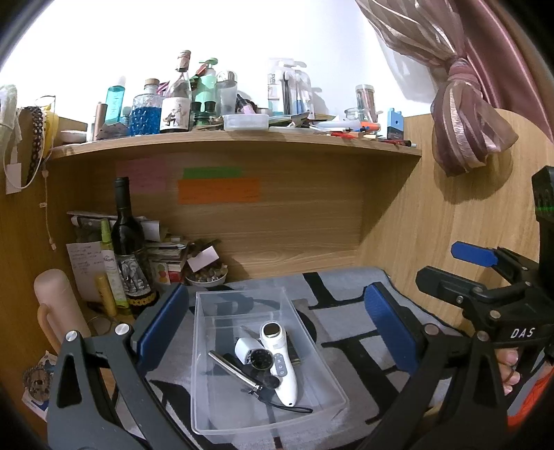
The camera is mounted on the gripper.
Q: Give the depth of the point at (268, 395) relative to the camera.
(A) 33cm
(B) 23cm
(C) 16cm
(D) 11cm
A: (B)
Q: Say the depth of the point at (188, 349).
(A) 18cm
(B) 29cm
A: (B)
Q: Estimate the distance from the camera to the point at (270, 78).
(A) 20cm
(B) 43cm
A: (B)
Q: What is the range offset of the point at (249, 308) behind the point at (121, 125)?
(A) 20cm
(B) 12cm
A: (B)
